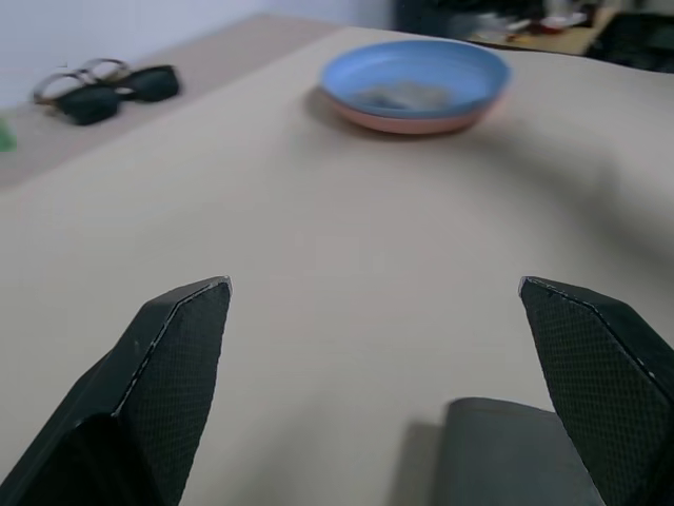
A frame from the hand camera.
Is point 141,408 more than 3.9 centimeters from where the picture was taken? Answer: Yes.
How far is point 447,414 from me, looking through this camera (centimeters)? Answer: 18.3 centimeters.
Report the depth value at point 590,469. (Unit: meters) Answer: 0.074 meters.
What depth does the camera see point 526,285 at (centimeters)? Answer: 9.8 centimeters.
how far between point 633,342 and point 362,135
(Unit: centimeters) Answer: 35.0 centimeters.
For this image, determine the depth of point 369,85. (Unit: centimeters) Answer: 44.8 centimeters.
